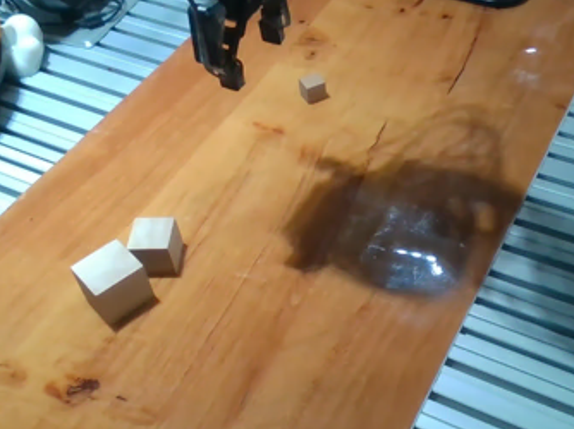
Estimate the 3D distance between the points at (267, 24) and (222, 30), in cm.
9.4
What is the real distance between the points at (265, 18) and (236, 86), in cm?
9.5
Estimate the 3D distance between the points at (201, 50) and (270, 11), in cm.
11.4
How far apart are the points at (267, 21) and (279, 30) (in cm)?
1.6
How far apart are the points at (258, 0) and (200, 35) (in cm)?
8.2
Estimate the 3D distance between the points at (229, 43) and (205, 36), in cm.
3.3
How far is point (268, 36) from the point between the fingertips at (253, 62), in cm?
4.4
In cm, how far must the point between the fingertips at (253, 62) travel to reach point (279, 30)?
4.7
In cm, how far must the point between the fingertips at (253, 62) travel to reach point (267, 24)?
4.7
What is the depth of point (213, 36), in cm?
74.3
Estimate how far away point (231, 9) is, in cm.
75.6
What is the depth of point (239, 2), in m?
0.765
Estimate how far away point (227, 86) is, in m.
0.807
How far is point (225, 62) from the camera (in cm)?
78.4
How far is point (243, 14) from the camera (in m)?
0.766
